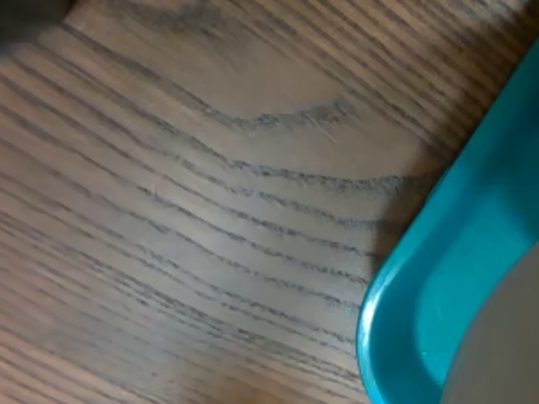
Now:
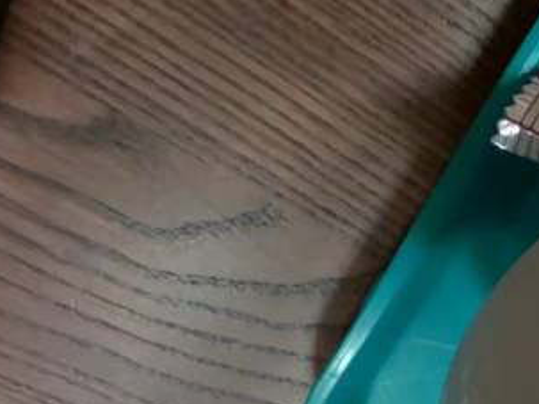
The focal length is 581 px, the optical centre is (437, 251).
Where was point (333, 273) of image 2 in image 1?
[397, 171]
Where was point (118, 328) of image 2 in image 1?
[193, 214]
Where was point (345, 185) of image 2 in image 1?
[416, 85]
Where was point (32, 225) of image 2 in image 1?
[121, 109]
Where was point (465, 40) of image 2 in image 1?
out of view
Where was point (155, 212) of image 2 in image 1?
[235, 102]
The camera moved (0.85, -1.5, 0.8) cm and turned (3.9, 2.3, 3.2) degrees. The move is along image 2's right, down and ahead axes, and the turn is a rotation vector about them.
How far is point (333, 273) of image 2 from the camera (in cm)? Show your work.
In image 1: (397, 171)
Lens distortion: small
With the camera's turn undone = (397, 171) rotated by (-3.9, -2.3, -3.2) degrees = (371, 214)
Disparity in y = 214 - 273 = -59 px
Pixels from centre = 214 - 251 = -37 px
Depth = (focal length * move down - pixels from centre * move ahead) / disparity = (581 * (-1.5) - (-37) * 0.8) / (-59) = (-871.5 - (-29.6)) / (-59) = -841.9 / (-59) = 14.3 cm
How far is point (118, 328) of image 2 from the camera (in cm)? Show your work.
In image 1: (193, 214)
Lens distortion: small
With the camera's turn undone = (193, 214) rotated by (-3.9, -2.3, -3.2) degrees = (165, 268)
Disparity in y = 268 - 328 = -60 px
Pixels from centre = 268 - 251 = 17 px
Depth = (focal length * move down - pixels from centre * move ahead) / disparity = (581 * (-1.5) - 17 * 0.8) / (-60) = (-871.5 - 13.6) / (-60) = -885.1 / (-60) = 14.8 cm
